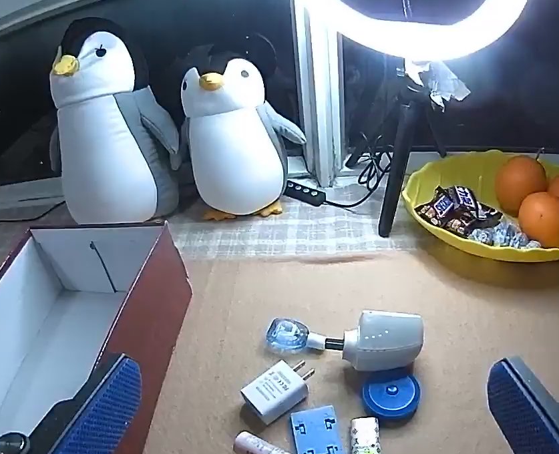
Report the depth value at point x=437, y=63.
42.4 cm.
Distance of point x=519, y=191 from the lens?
46.3 cm.
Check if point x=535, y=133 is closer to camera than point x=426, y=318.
No.
